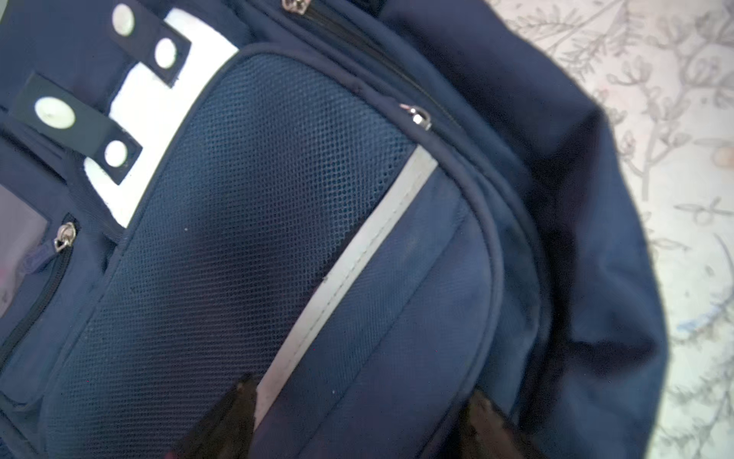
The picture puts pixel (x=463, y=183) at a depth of 83 mm.
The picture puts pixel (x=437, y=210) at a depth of 86 mm.
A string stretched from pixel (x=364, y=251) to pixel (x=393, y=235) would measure 12 mm.
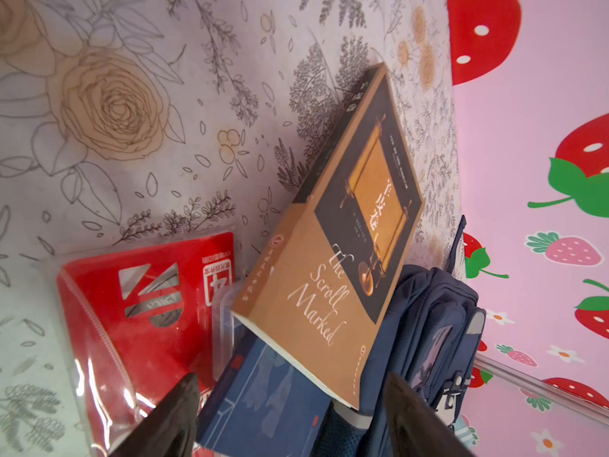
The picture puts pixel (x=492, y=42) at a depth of 337 mm.
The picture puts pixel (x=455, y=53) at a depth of 364 mm.
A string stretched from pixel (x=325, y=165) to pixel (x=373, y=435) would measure 232 mm.
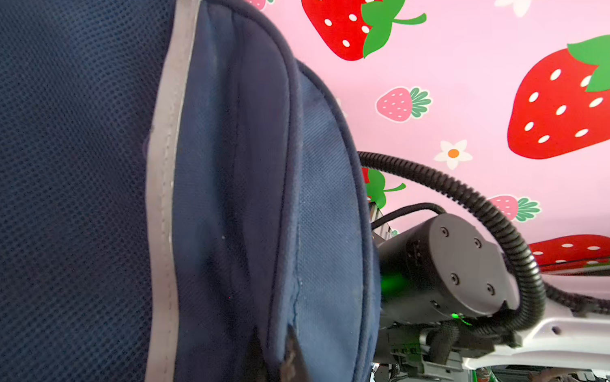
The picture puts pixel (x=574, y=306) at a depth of 236 mm.
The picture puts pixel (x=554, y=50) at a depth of 457 mm.
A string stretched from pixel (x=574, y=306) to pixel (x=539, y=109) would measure 388 mm.
